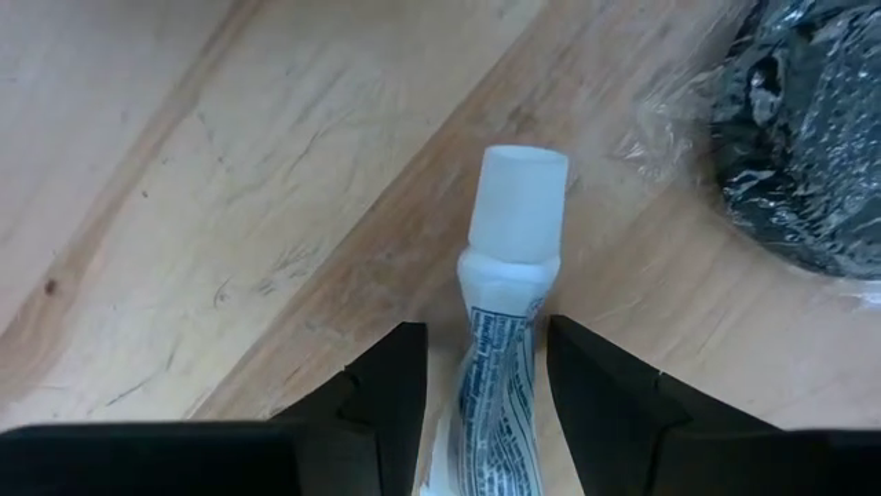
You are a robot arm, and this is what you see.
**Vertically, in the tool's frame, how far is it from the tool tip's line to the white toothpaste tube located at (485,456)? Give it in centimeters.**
1.9 cm down

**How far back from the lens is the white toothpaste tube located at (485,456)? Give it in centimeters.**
Around 9.5 cm

